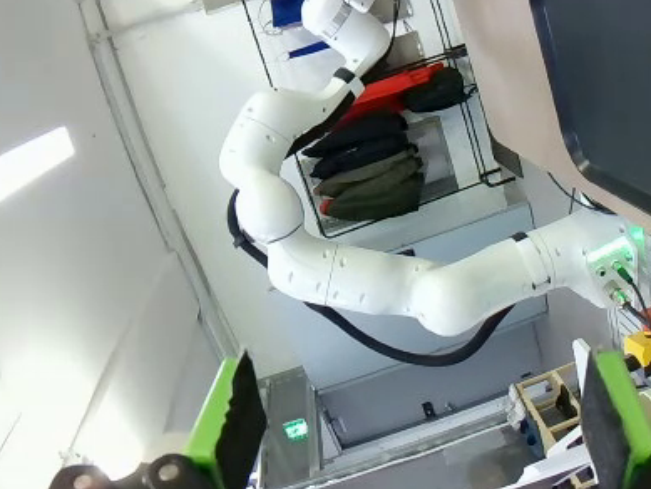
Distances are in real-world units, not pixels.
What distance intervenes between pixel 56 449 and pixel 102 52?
2995mm

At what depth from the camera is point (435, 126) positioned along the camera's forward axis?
387.9cm

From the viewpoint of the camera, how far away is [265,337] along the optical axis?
5.10 m

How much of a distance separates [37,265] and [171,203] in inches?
71.39

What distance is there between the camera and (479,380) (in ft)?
15.57

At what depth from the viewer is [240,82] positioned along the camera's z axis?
443.1cm

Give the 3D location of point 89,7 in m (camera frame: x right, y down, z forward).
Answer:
(-1.859, -1.787, 4.237)

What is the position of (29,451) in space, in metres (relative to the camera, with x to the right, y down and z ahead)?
(-1.384, 0.961, 2.499)

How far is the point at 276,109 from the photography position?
1.05 m

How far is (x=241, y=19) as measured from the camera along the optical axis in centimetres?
427.1

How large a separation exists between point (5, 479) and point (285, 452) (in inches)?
120.42

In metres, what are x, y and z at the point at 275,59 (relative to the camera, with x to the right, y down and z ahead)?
(-0.387, -1.356, 4.349)

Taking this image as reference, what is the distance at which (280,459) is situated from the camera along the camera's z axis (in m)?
5.04

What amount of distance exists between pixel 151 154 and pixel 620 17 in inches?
177.40

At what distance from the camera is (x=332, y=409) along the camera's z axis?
5008mm

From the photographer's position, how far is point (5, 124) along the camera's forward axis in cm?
306.0
